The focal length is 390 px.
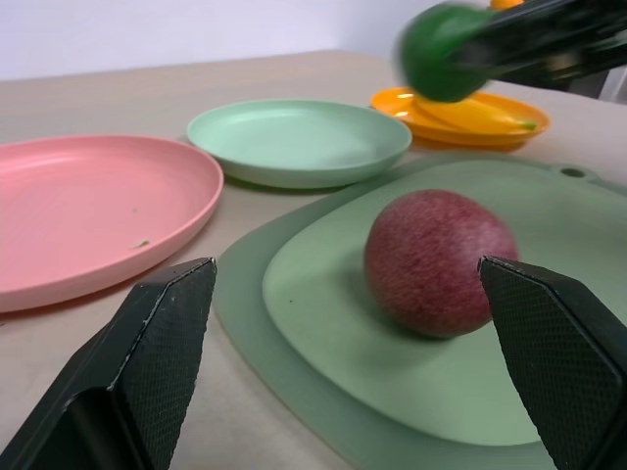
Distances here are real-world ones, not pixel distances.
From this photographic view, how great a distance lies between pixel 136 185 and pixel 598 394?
28.9 centimetres

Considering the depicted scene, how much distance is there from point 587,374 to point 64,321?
0.193m

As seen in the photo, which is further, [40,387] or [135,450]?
[40,387]

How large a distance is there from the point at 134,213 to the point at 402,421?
0.203 meters

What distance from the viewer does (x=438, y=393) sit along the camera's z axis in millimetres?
141

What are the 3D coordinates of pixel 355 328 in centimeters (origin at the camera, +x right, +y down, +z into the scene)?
(1.8, 3.9, 16.6)

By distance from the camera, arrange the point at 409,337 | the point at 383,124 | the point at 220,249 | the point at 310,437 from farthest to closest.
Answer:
the point at 383,124
the point at 220,249
the point at 409,337
the point at 310,437

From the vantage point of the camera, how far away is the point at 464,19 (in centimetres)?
19.6

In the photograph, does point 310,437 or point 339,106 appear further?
point 339,106

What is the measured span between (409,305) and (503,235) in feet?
0.140

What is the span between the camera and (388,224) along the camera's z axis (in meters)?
0.150

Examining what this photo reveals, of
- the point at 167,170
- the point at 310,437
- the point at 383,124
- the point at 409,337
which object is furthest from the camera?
the point at 383,124

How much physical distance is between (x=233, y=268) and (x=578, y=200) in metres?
0.254

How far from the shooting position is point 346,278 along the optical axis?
7.60 inches

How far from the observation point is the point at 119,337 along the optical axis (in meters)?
0.063

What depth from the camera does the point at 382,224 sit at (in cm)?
15.2

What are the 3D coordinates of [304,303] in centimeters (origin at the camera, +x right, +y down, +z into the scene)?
(-0.4, 3.0, 17.8)

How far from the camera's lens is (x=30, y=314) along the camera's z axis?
0.574ft

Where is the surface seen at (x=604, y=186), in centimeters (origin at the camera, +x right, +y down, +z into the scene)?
(23.3, -4.1, 30.5)

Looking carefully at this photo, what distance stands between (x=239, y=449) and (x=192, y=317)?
66 mm

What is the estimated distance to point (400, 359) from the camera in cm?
15.3

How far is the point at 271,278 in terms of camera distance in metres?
0.192

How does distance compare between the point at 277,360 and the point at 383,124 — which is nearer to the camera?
the point at 277,360
